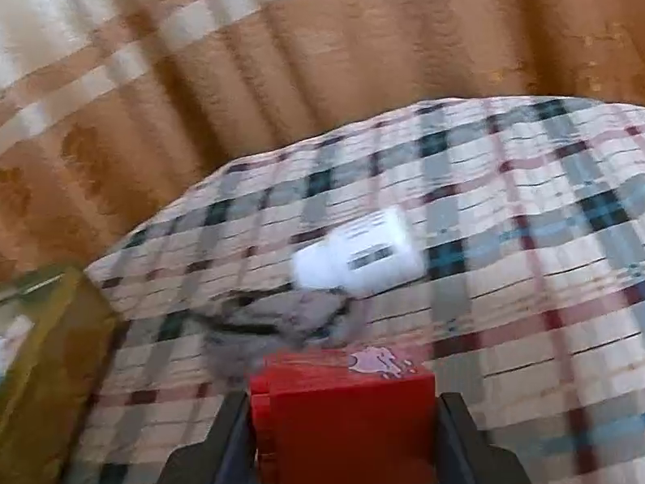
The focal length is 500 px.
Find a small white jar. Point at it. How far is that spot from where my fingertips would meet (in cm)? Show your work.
Where the fingertips would meet: at (344, 413), depth ≈ 12.9 cm
Small white jar: at (367, 257), depth ≈ 21.3 cm
Forward = object depth − fingertip depth = 21.3 − 12.9 = 8.4 cm
Right of the fingertips ≈ 1.1 cm
Down from the fingertips ≈ -4.5 cm
Straight-line distance = √(forward² + right² + down²) = √(8.4² + 1.1² + (-4.5)²) = 9.6 cm
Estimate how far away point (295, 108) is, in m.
0.432
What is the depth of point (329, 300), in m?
0.206
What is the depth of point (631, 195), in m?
0.207
